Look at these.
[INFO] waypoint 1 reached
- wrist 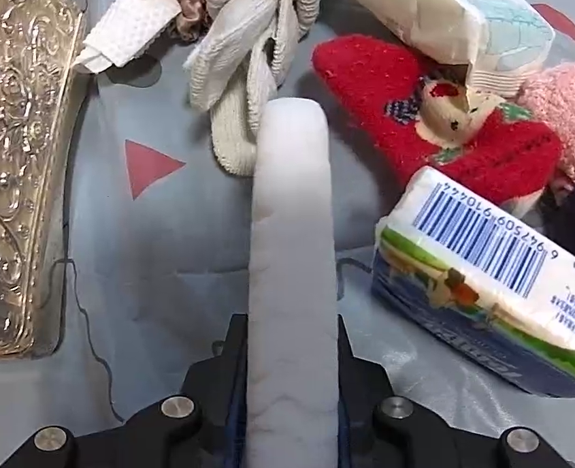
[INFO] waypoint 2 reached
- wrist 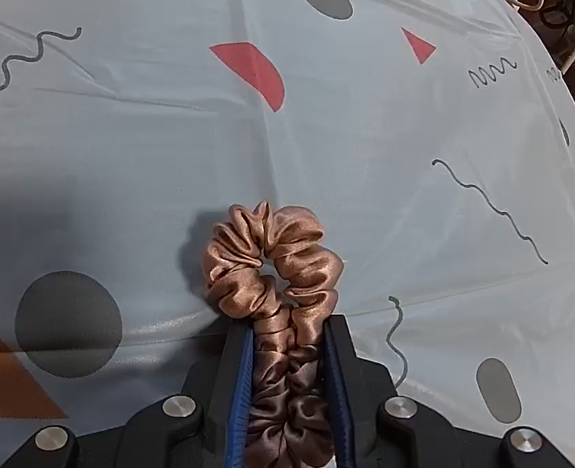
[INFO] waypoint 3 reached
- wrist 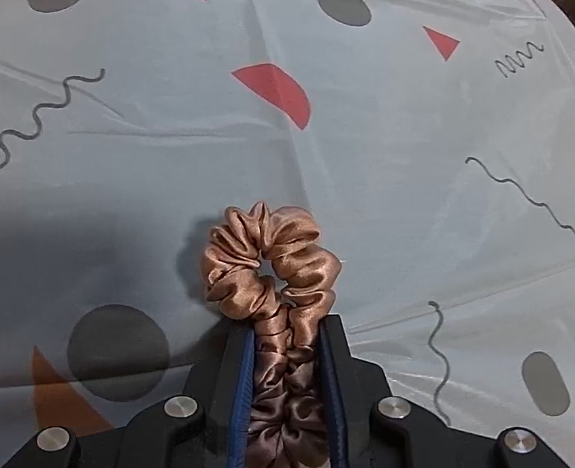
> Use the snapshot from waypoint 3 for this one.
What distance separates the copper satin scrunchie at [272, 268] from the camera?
12.7 cm
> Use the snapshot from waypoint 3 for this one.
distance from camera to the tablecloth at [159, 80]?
15.5 cm
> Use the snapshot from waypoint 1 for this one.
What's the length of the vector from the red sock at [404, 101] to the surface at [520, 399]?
11.5 cm
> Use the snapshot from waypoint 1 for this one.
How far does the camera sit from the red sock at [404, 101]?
14.4 cm
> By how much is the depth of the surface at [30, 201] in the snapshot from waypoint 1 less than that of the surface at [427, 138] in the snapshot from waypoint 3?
5.1 cm
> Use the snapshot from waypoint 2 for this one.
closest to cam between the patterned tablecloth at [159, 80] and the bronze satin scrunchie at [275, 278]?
The bronze satin scrunchie
